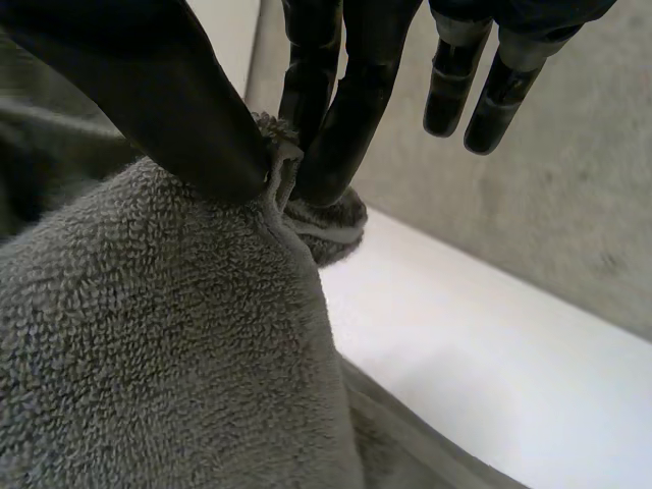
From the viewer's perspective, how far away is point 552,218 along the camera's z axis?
1.837 ft

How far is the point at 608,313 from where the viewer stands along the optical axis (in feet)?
1.744

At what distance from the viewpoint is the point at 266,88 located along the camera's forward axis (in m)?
0.894

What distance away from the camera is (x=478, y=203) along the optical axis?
2.049 ft

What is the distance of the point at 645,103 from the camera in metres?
0.479

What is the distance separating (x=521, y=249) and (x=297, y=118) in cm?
55.6

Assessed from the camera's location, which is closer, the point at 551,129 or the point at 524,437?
the point at 524,437

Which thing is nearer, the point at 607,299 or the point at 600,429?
the point at 600,429

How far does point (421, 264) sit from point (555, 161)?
0.767 ft

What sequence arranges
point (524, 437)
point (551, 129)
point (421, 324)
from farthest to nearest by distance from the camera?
point (551, 129) > point (421, 324) > point (524, 437)

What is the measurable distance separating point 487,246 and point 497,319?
20.1 centimetres

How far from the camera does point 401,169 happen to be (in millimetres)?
703

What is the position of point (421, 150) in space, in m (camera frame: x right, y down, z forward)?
(0.166, -0.153, 0.674)

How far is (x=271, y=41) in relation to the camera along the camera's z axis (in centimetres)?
86.4

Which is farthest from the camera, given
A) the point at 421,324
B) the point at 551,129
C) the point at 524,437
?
the point at 551,129

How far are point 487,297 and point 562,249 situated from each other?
156 mm

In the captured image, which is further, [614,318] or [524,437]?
[614,318]

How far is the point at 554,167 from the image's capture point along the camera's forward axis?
55.0 cm

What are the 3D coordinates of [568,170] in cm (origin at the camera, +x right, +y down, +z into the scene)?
(33.4, -9.6, 53.9)

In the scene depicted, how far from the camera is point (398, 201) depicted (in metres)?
0.715

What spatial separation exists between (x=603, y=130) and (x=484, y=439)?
0.440 metres

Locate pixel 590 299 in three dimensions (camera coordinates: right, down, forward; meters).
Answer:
(0.366, 0.079, 0.544)

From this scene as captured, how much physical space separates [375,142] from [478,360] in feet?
1.532
